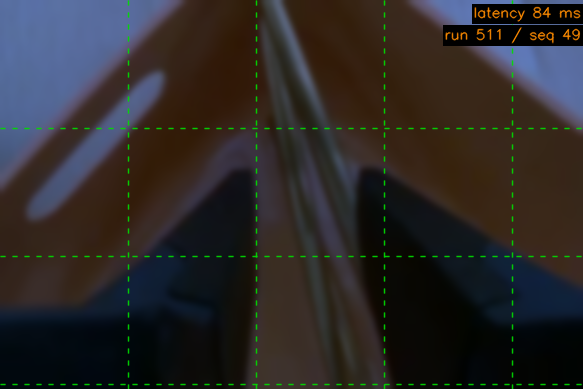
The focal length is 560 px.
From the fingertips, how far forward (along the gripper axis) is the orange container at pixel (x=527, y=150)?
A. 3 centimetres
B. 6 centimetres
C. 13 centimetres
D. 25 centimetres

A

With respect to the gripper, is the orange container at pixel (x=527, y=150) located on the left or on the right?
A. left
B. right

B

